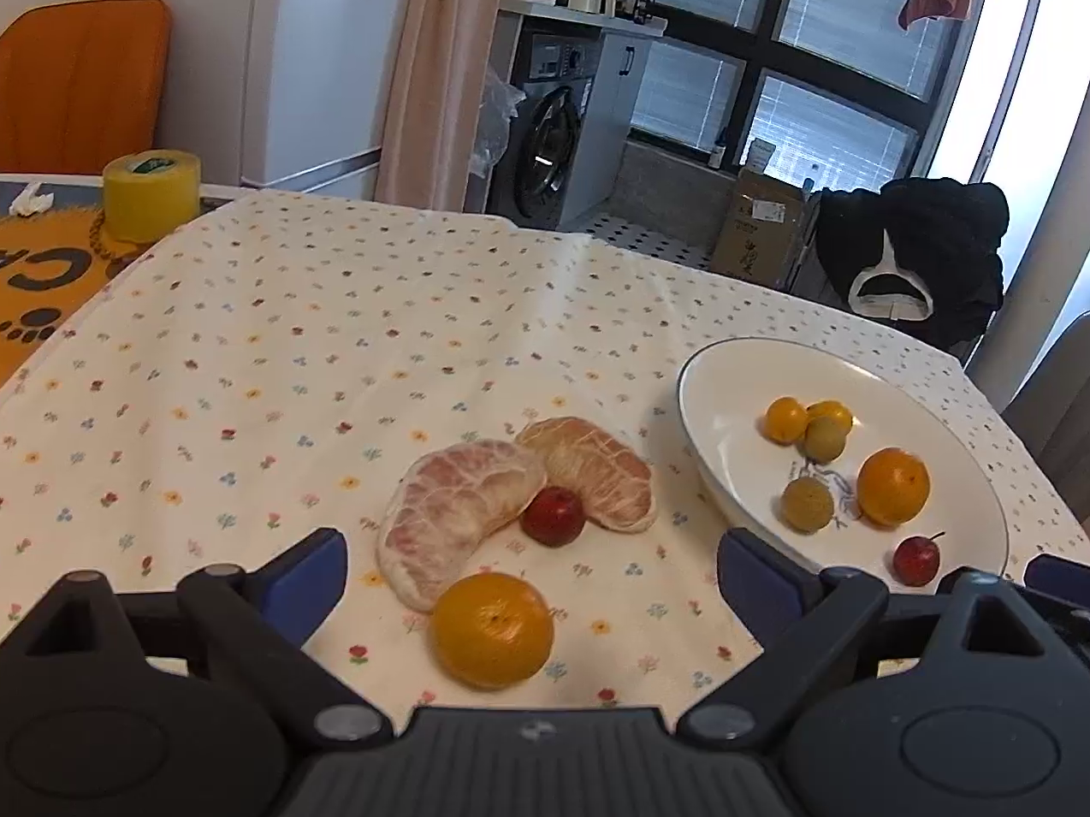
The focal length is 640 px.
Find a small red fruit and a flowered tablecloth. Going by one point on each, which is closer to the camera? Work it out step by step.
Small red fruit: pixel (553, 516), depth ≈ 25.7 cm
Flowered tablecloth: pixel (337, 362), depth ≈ 33.2 cm
Comparison: 25.7 < 33.2
Closer: small red fruit
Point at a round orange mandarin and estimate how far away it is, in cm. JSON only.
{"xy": [493, 631], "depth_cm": 18.9}
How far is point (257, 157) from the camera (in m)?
0.874
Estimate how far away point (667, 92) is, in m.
2.653
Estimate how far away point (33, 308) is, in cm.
31.1
